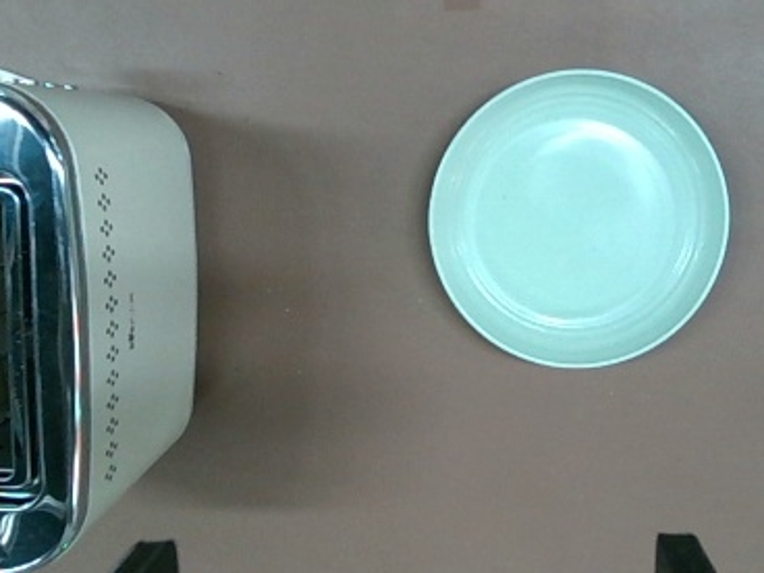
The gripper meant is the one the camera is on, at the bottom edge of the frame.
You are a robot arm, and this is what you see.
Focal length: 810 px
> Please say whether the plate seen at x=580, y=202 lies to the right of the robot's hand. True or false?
true
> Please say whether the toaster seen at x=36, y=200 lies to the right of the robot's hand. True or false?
false
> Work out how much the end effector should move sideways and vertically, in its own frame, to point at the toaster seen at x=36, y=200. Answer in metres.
left by 0.193 m; up by 0.068 m
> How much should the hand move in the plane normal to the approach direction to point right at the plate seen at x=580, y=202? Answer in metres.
right by 0.082 m; up by 0.062 m
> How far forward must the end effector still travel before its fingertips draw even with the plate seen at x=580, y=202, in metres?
0.389 m
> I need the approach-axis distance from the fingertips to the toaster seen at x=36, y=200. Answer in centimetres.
21.4 cm
